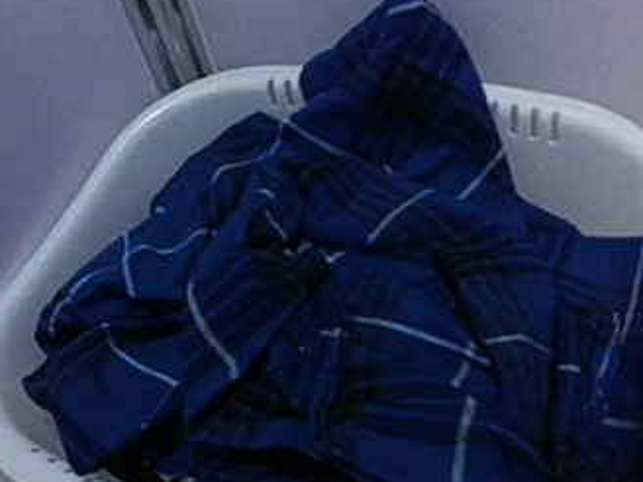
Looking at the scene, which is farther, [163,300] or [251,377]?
[163,300]

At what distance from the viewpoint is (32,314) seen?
34.7cm

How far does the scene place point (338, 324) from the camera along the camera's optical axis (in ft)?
0.908

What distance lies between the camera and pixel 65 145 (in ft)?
1.263

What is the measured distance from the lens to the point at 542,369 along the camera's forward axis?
10.33 inches

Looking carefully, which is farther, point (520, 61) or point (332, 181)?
point (520, 61)

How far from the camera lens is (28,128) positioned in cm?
35.3

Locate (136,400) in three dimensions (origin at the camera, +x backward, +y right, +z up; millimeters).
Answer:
(-271, -79, -67)

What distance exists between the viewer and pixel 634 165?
321mm

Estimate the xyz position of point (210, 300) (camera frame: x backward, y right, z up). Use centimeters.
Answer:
(-28.4, -4.8, -2.5)

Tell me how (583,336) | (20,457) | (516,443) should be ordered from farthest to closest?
(583,336), (20,457), (516,443)

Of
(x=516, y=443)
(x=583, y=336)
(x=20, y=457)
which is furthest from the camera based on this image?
(x=583, y=336)

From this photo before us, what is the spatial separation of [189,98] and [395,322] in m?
0.226

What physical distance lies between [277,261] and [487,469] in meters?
0.130

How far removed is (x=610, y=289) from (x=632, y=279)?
0.013 m

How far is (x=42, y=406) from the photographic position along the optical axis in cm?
28.6

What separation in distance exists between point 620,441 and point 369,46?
0.251m

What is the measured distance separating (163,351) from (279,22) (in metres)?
0.243

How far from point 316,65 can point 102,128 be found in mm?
144

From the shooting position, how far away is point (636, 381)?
0.258m

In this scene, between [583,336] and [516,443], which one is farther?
[583,336]

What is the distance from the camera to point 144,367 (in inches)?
11.20

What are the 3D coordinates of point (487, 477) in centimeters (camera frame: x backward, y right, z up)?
(-21.3, 5.7, -8.0)
